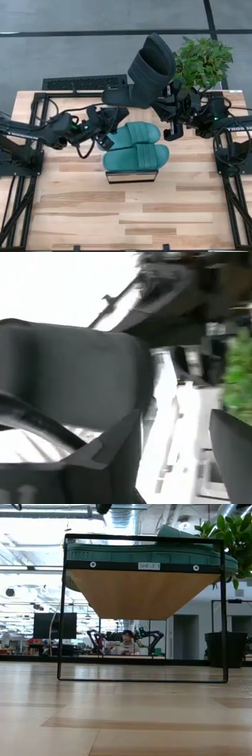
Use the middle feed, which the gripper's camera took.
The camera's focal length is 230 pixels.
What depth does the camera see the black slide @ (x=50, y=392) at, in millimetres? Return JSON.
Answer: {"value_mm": 163}
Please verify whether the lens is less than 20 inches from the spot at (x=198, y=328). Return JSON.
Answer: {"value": true}
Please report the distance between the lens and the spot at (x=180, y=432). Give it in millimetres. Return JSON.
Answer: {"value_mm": 4710}
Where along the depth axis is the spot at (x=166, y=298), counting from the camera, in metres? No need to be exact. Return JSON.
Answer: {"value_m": 0.16}
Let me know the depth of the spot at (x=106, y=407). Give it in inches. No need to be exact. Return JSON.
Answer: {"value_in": 6}
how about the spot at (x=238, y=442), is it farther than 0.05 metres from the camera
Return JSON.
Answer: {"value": true}
